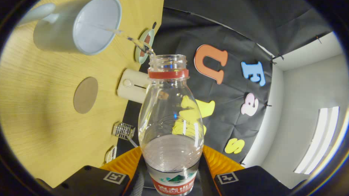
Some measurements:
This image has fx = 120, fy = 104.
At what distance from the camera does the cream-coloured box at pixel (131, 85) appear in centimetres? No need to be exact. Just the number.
43
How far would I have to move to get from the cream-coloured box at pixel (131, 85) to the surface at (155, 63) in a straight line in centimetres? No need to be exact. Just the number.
37
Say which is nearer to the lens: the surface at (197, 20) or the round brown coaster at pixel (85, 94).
round brown coaster at pixel (85, 94)
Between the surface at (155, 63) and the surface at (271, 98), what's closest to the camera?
surface at (155, 63)
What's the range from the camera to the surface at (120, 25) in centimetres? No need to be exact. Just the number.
27
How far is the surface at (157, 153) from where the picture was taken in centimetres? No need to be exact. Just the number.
9
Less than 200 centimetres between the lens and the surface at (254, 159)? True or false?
True
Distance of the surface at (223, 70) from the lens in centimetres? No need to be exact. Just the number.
93
